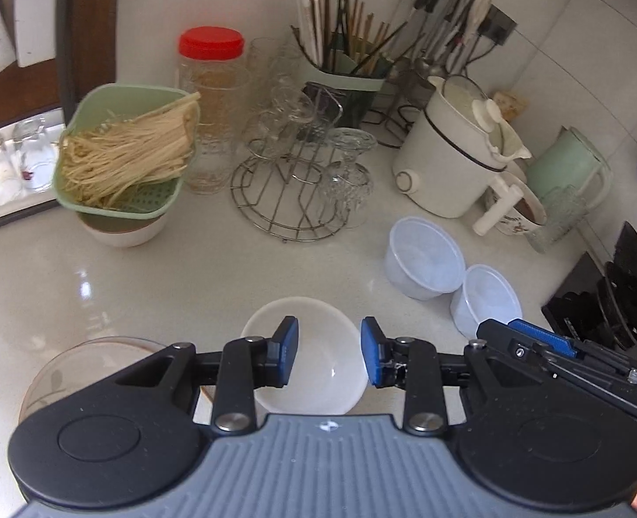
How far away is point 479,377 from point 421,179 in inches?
18.59

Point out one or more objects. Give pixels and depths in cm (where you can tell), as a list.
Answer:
- black stove (616, 306)
- leaf-patterned plate (68, 367): 20.2 cm
- red-lidded jar (210, 104): 34.9 cm
- white bowl (327, 324): 33.5 cm
- utensil holder (344, 73): 44.1 cm
- white cooker (454, 161): 44.8 cm

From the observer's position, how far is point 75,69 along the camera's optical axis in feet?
0.84

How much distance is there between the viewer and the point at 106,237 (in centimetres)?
26.6

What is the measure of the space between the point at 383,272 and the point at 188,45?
39.5 cm

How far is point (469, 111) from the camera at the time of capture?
434 millimetres

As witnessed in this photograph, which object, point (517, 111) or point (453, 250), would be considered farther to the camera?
point (517, 111)

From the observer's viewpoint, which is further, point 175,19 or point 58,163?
point 175,19

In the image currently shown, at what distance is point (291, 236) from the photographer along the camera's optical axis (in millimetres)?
413

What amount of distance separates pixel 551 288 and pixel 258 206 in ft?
1.94

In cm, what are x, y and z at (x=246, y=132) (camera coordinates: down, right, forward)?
(-15.7, -9.1, 38.4)

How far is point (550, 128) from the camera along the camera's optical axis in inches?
31.35

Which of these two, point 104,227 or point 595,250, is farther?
point 595,250

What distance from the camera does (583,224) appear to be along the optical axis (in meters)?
0.78

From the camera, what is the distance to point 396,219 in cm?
50.1

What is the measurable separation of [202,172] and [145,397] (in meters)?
0.36

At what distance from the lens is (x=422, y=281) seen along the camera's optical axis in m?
0.44

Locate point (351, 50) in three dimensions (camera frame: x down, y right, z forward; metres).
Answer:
(-0.316, 0.048, 0.427)
